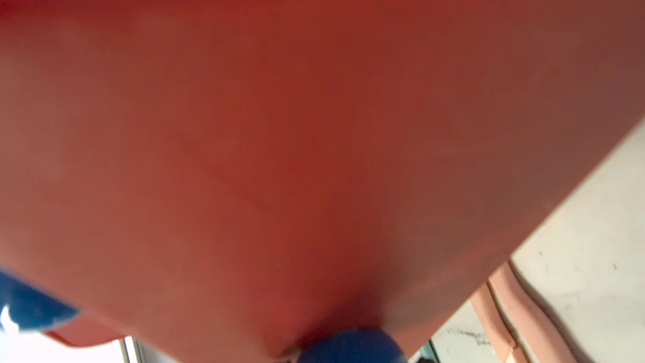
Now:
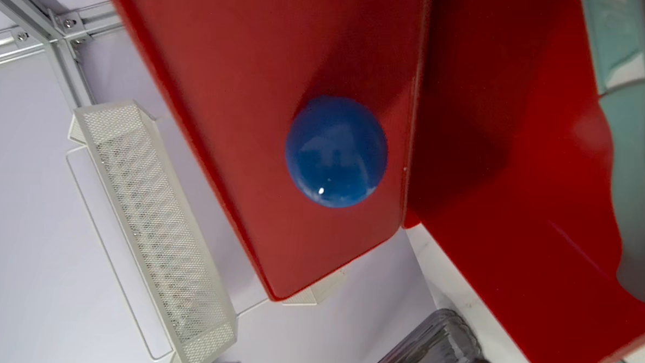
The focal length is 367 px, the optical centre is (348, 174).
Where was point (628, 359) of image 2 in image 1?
out of view
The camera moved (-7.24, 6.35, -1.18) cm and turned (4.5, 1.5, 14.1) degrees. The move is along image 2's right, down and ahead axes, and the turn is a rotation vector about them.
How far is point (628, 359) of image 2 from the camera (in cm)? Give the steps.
Match in image 1: out of view, so can't triangulate
Depth by eye ≈ 28.7 cm
